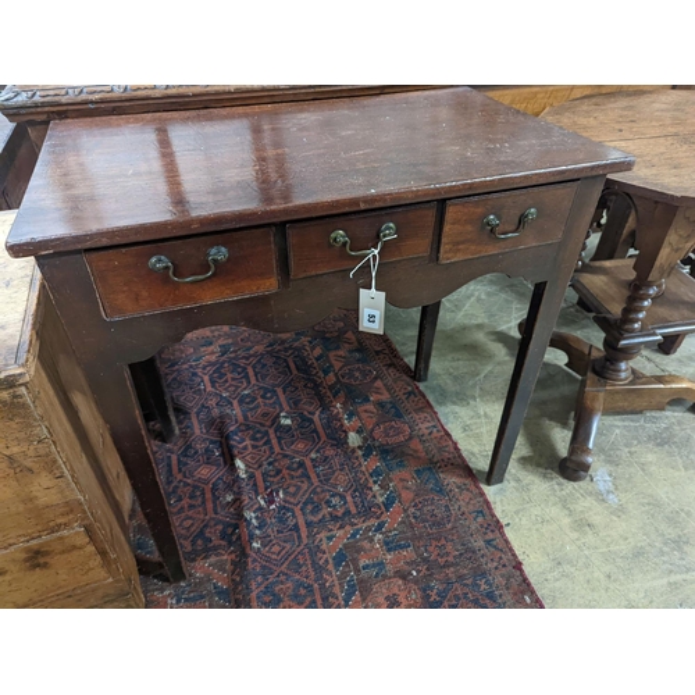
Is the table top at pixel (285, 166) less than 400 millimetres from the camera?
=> no
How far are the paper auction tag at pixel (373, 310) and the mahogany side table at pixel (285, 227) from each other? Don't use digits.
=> one hundred sixty-nine millimetres
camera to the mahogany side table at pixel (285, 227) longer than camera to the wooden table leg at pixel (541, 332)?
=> no
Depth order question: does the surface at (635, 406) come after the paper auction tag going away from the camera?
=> yes
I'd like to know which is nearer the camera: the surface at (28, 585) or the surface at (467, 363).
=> the surface at (28, 585)
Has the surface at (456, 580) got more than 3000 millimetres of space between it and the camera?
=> no
